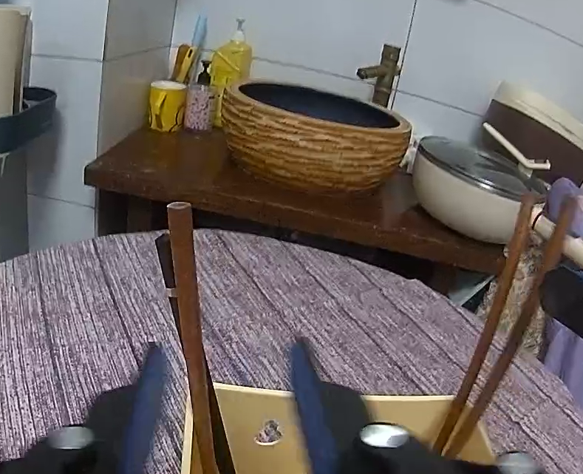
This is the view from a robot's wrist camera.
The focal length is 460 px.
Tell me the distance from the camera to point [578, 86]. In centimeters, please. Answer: about 104.6 cm
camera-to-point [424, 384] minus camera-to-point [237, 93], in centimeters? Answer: about -36.6 cm
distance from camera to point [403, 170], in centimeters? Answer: about 106.5 cm
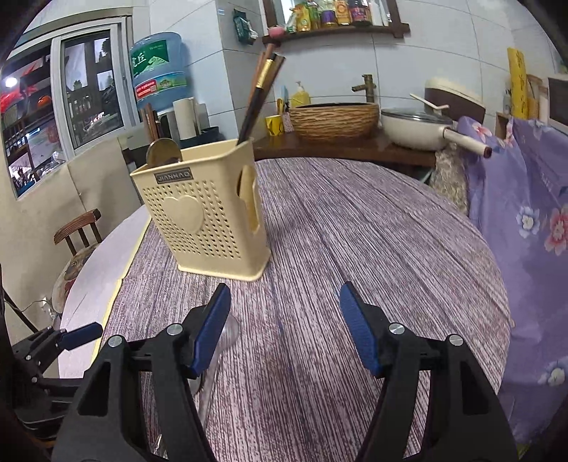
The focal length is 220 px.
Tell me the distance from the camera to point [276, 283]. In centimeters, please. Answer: about 24.8 cm
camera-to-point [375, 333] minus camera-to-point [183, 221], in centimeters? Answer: about -15.2 cm
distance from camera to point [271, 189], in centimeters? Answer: about 46.8 cm
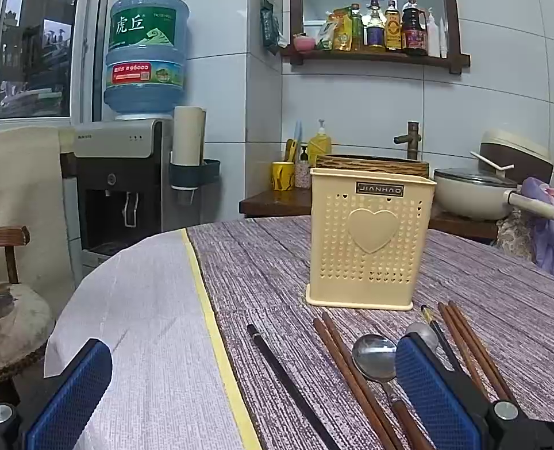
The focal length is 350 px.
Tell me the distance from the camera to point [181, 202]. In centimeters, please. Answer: about 99.3 cm
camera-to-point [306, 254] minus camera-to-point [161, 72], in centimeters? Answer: about -33.6 cm
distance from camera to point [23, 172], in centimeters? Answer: about 79.1 cm
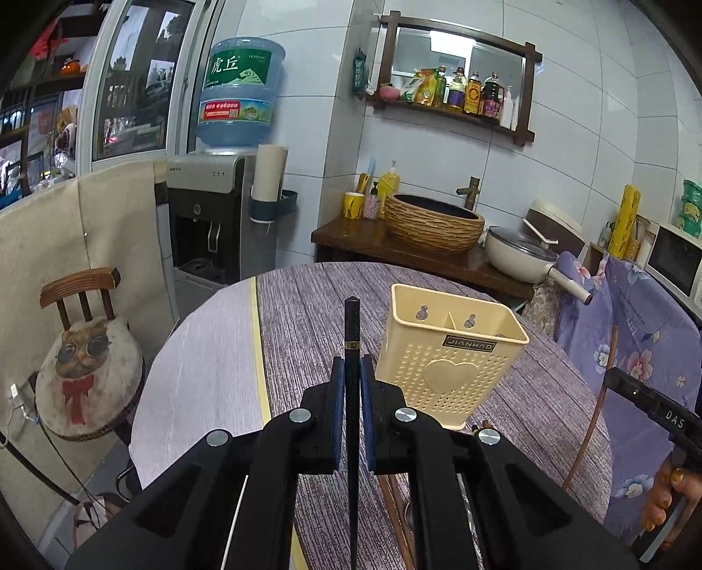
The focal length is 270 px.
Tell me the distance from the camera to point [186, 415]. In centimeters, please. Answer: about 24.7 cm
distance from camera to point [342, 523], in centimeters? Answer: about 18.2 cm
